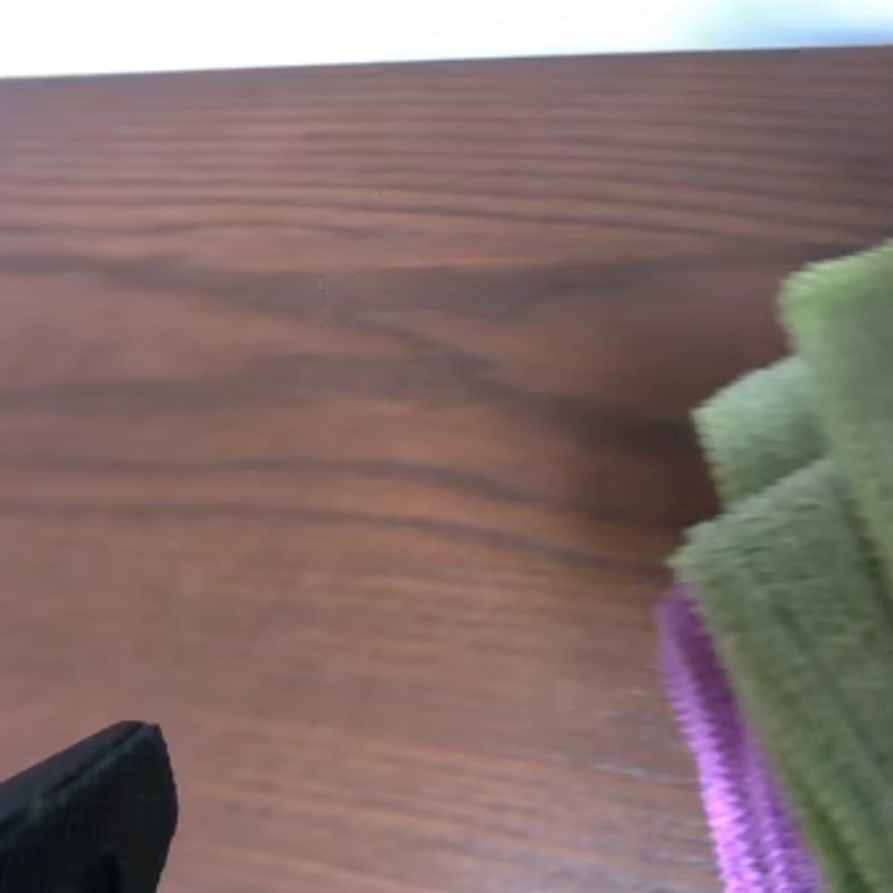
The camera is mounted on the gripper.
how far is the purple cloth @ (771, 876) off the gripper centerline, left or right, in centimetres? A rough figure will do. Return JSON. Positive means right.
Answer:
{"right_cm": 4}
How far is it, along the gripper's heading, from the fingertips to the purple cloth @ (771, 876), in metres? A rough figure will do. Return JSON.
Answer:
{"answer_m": 0.03}
